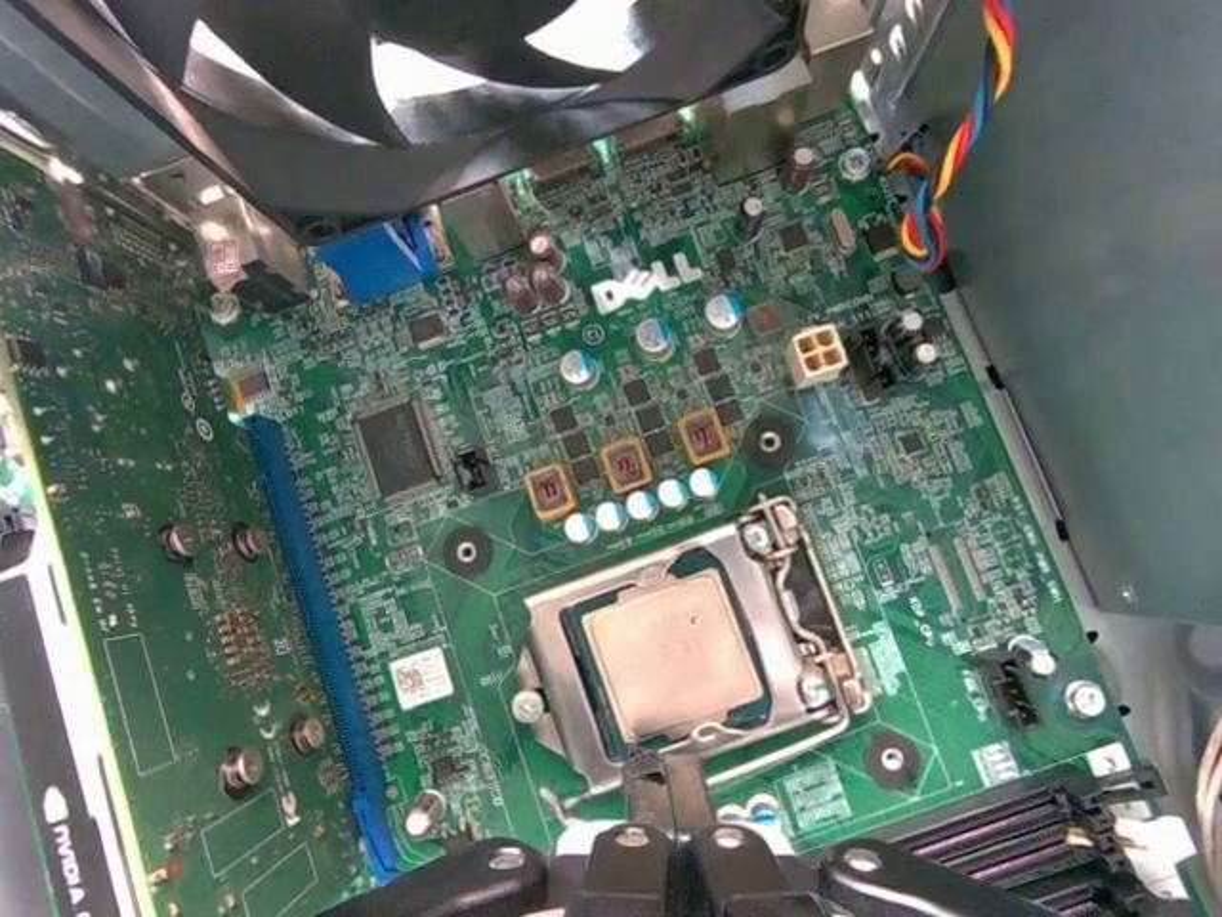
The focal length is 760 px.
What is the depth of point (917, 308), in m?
0.17
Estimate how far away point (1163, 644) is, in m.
0.17
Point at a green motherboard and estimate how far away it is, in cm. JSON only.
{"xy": [447, 453], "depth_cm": 18.2}
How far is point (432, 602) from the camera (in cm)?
17.8
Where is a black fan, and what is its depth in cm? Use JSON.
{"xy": [308, 138], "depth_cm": 11.8}
